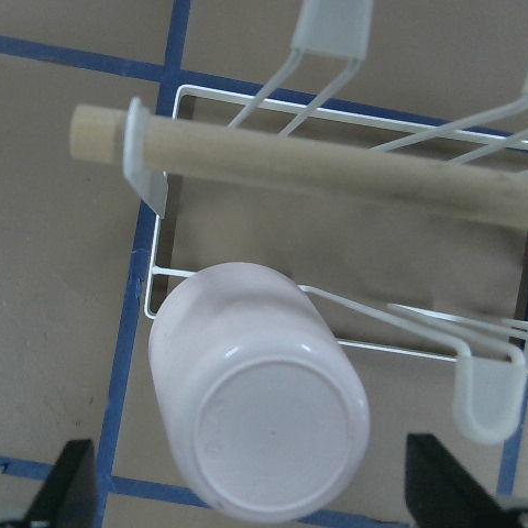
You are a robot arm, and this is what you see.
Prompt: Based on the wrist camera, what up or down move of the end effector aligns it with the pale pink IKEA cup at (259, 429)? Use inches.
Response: 0.6 in up

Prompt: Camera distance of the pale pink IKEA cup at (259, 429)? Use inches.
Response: 5.5 in

